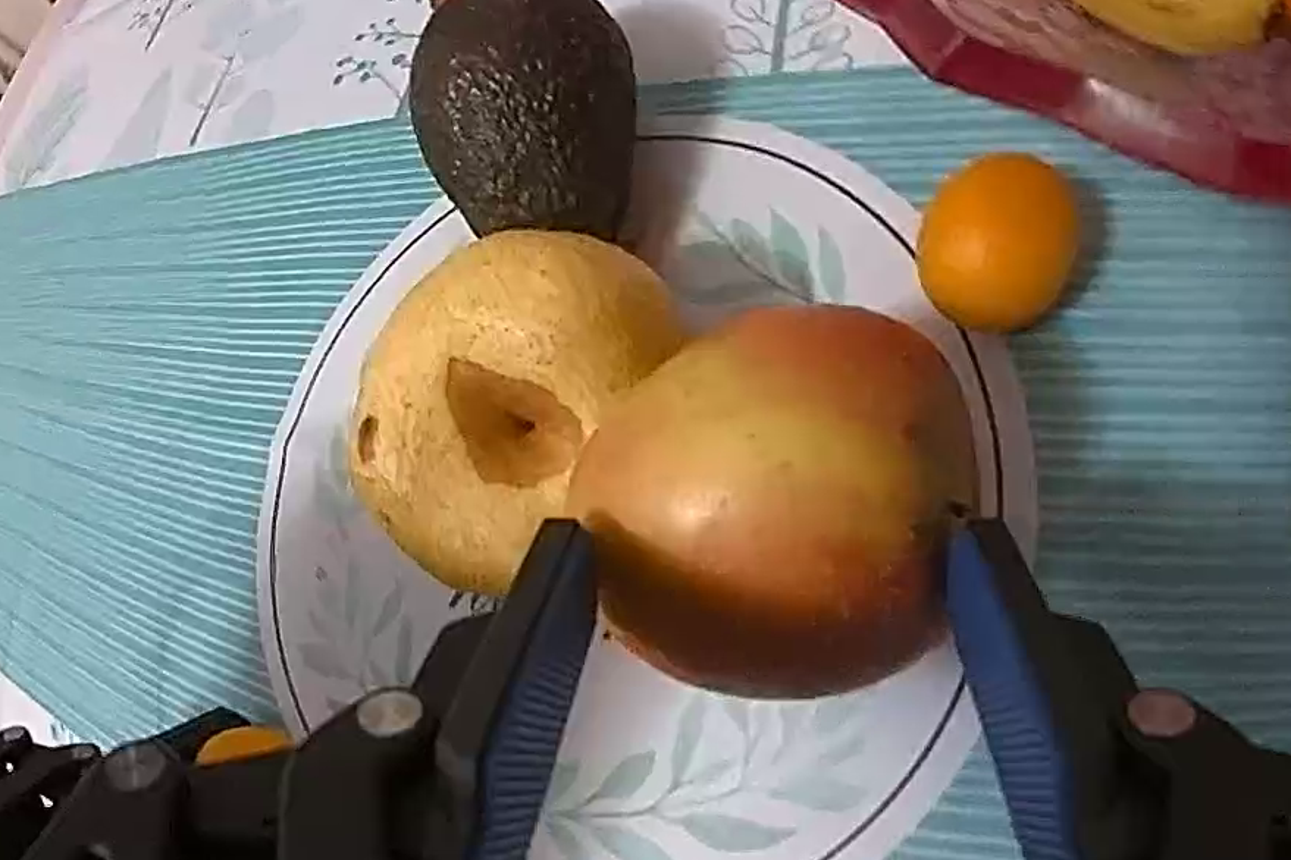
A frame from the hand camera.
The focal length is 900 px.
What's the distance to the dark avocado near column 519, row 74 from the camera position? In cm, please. 19.0 cm.
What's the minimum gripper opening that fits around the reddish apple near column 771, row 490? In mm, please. 60 mm.
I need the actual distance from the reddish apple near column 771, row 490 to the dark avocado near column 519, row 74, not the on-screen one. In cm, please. 12.0 cm.
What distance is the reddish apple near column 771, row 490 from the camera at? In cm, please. 11.6 cm.
